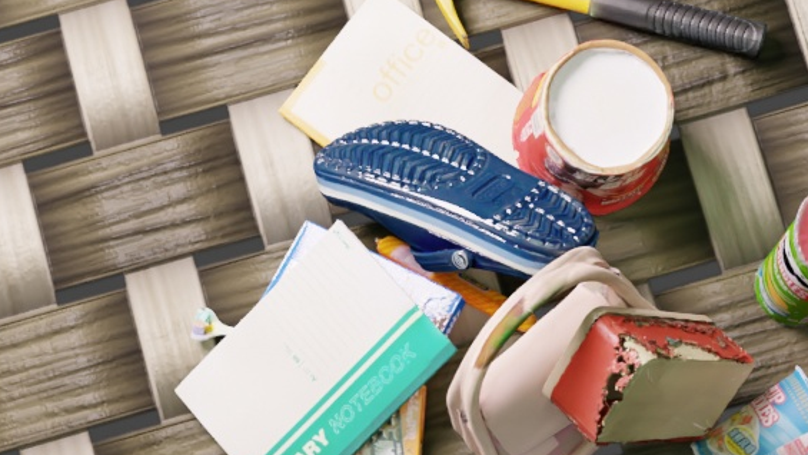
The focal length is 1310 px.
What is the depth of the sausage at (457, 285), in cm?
112.4
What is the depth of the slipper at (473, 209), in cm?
108.9
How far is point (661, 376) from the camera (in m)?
0.958
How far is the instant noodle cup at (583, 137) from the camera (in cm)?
108.4
